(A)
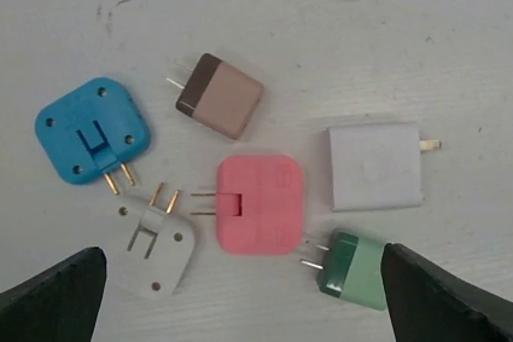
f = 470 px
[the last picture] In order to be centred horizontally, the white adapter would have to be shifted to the left.
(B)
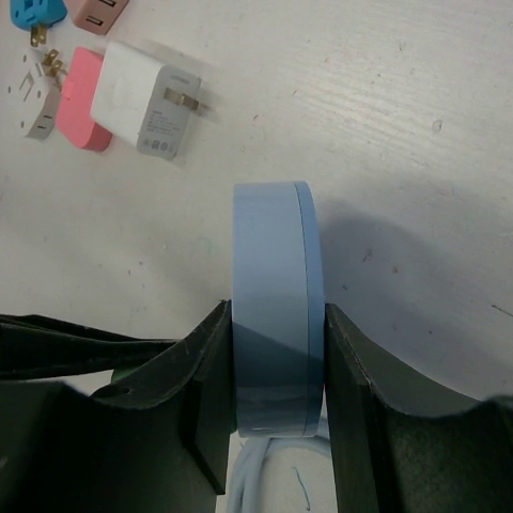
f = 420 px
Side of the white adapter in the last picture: left.
